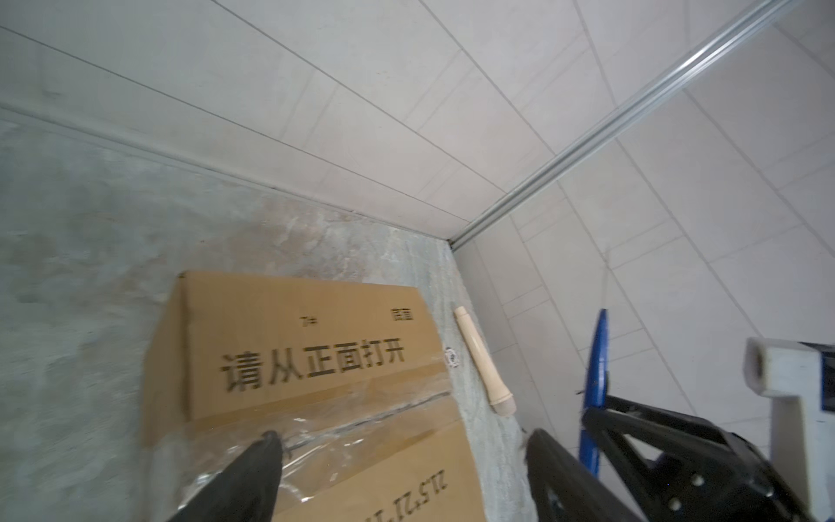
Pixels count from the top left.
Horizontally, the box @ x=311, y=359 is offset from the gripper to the left.
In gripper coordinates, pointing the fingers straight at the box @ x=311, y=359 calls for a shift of 2.4 in to the left and 1.8 in down.
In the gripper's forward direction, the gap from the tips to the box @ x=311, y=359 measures 3.6 in.
